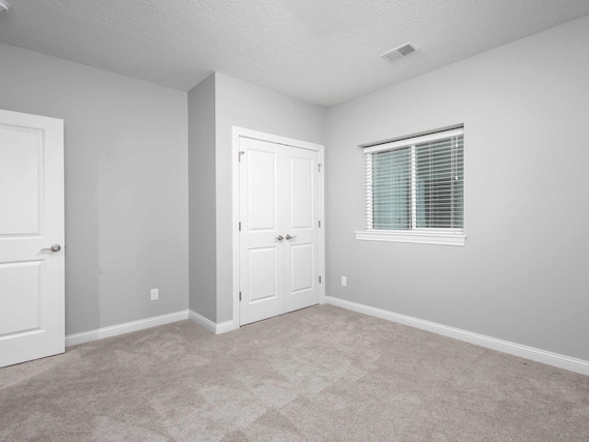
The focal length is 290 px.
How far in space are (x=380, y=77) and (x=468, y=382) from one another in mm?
2990

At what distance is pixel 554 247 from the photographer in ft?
7.69

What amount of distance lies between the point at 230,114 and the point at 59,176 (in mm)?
1677

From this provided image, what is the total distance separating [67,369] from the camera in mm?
2412

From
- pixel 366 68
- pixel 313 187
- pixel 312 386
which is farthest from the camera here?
pixel 313 187

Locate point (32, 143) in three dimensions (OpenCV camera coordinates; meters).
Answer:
(-2.22, -0.66, 2.57)

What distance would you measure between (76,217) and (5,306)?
90 cm

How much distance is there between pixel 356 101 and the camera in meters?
3.80

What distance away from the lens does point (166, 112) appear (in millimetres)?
3496

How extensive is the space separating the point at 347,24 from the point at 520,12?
4.24 ft

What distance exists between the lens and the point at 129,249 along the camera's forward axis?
10.7 feet

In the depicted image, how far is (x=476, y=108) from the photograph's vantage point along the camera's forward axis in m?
2.76

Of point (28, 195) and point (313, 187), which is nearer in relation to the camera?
point (28, 195)

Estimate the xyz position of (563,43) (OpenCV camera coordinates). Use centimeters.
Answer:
(215, -141, 228)

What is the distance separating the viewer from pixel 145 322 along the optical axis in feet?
10.9

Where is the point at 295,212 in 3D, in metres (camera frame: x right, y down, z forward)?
(0.02, -0.11, 3.85)

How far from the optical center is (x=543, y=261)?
2.39m

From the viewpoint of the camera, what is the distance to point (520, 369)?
2289 millimetres

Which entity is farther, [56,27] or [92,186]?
[92,186]

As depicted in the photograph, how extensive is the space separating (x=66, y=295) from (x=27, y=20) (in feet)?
7.68

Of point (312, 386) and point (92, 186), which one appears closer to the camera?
point (312, 386)

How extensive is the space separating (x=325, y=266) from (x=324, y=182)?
1.19 m

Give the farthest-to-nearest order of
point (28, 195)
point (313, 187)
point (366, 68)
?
point (313, 187)
point (366, 68)
point (28, 195)
